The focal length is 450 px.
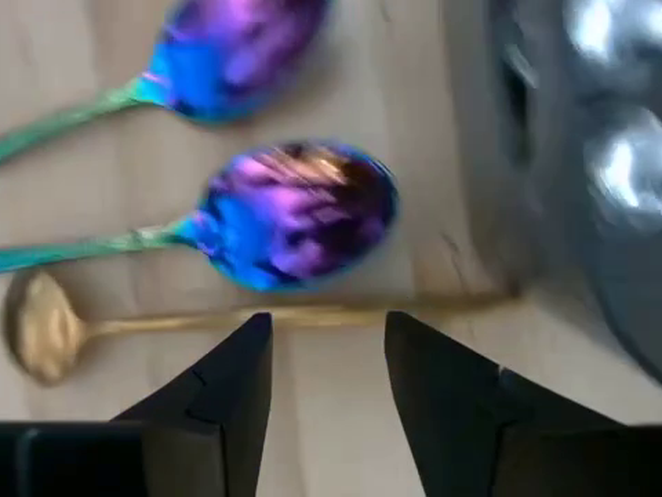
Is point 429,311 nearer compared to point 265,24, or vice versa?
point 265,24

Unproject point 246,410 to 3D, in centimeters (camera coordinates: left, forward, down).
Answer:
(1.3, 6.8, 2.5)

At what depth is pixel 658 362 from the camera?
13.8 cm

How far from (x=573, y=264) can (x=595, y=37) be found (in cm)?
6.3

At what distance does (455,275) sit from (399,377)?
5.4 cm

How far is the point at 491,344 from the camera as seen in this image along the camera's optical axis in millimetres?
142

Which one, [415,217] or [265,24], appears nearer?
[265,24]

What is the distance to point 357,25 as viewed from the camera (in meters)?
0.145

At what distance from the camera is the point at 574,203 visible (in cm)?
13.4

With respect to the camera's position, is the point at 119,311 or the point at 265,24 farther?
the point at 119,311

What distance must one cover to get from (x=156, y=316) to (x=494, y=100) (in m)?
0.127

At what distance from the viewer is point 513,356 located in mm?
142

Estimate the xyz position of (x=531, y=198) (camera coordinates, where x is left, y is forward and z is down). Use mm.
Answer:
(-58, 135, -15)

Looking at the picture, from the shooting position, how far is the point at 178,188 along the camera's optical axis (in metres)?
0.146

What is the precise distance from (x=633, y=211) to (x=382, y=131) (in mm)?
76

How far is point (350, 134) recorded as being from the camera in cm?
14.5

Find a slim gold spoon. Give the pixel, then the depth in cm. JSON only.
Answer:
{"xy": [42, 329], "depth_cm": 13.6}

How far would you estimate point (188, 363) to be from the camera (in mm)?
144
